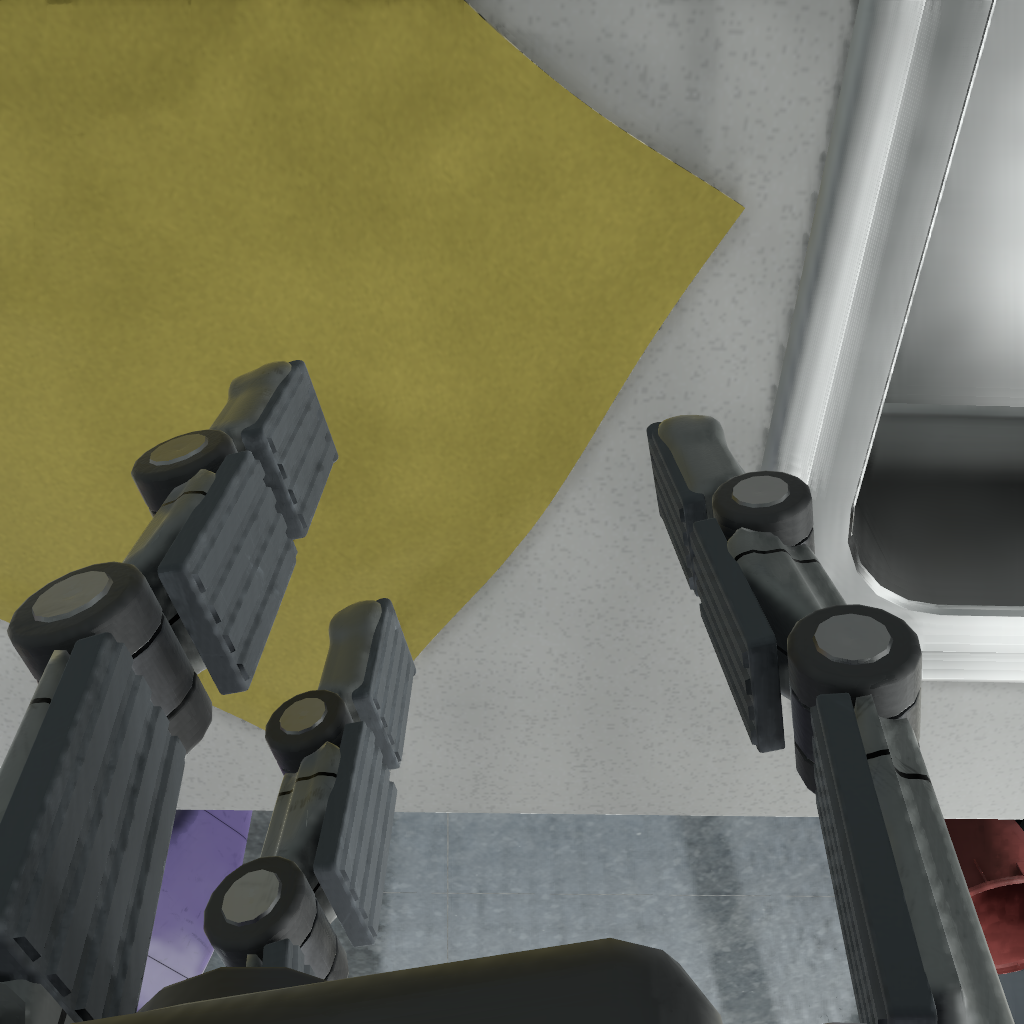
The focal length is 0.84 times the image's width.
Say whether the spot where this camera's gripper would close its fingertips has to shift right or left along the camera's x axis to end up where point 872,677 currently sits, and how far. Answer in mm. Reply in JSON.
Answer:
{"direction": "right", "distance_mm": 40}

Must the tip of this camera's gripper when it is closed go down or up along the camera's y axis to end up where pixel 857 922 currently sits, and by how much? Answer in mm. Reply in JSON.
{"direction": "down", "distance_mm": 29}

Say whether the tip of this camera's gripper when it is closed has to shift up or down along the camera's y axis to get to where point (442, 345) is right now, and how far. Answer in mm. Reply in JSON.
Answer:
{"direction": "up", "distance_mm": 64}

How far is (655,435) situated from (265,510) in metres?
0.072

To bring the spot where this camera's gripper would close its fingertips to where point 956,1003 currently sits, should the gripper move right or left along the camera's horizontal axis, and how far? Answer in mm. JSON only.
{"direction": "right", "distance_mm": 35}

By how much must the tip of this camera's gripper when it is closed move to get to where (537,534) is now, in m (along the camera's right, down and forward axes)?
(0.010, 0.001, 0.183)

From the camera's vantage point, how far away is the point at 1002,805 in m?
0.422

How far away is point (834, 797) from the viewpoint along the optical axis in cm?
8.7

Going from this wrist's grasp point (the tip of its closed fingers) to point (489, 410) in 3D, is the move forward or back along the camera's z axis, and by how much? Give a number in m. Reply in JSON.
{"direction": "forward", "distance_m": 0.152}

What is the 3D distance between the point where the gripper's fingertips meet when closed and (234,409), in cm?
5.2

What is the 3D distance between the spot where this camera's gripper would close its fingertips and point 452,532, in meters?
0.178

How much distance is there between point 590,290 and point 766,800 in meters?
0.268

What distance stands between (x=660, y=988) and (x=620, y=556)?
0.323 meters

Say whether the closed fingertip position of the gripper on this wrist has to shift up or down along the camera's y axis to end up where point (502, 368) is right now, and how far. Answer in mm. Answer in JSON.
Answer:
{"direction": "up", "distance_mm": 57}

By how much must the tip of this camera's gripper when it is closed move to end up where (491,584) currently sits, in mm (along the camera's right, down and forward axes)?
(-8, 22, 195)

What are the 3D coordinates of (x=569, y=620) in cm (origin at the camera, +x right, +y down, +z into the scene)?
(2.4, 4.5, 35.9)

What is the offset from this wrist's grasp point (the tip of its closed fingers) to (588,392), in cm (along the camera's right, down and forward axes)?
(2.7, -4.9, 14.7)

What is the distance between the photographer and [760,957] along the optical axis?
202.5 centimetres

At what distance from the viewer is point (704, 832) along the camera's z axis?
1.797 metres

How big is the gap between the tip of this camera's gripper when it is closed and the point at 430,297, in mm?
154
